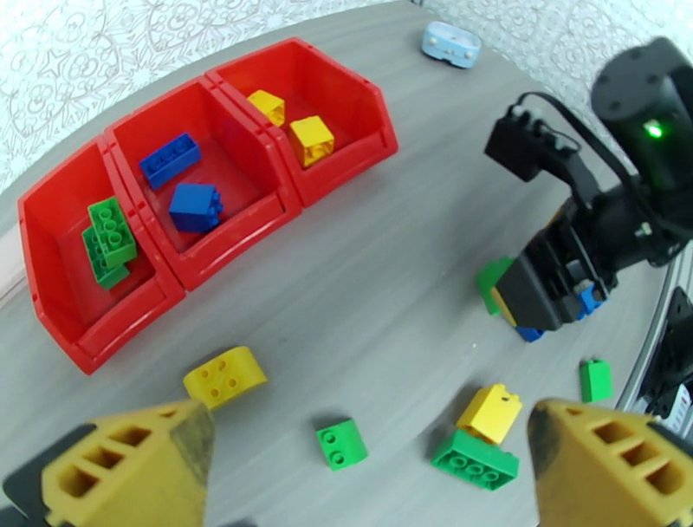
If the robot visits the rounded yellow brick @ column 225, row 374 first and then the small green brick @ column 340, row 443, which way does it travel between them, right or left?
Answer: right
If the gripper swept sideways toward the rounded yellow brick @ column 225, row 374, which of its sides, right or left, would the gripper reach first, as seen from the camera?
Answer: right
